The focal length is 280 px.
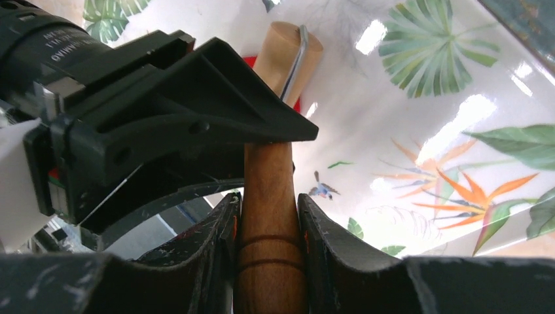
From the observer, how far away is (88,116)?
3.55 inches

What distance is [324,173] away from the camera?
26.8 cm

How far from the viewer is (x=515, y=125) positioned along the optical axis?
0.601ft

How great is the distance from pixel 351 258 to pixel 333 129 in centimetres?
18.9

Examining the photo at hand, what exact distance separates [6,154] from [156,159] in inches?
2.80

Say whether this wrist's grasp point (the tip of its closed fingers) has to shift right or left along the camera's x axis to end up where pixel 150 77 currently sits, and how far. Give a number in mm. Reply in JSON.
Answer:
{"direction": "left", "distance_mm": 48}

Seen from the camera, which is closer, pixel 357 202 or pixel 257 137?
pixel 257 137

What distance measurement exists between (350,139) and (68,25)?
0.20 m

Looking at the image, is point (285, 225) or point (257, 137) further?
point (257, 137)

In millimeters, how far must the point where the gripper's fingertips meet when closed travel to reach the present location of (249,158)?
24

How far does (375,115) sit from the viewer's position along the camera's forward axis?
0.22m

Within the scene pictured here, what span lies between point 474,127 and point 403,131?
0.05m

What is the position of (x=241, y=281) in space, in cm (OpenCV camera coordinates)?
(-0.6, 1.9, 4.4)

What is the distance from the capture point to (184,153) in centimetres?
16.7

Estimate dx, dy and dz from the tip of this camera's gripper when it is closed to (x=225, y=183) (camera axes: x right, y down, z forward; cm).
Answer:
(-2.7, -0.6, 1.9)

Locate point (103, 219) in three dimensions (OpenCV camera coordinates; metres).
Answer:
(-0.080, 0.028, 0.128)

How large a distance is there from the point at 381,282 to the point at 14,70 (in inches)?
6.00

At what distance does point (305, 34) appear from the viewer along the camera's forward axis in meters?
0.18

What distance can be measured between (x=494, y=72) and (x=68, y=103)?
0.23 m

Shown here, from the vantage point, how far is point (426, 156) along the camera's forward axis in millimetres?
218

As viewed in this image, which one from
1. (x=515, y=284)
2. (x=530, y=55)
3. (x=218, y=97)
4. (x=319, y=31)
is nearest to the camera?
(x=515, y=284)

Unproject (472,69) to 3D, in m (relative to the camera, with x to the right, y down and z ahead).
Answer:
(0.127, -0.059, 0.183)

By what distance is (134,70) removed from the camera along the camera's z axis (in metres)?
0.12

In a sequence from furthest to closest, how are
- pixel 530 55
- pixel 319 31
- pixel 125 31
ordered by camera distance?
1. pixel 125 31
2. pixel 319 31
3. pixel 530 55

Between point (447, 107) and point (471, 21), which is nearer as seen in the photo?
point (471, 21)

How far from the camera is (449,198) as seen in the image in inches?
8.72

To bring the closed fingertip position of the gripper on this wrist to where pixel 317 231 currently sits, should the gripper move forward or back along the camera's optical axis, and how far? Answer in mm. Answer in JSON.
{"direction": "back", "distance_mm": 60}
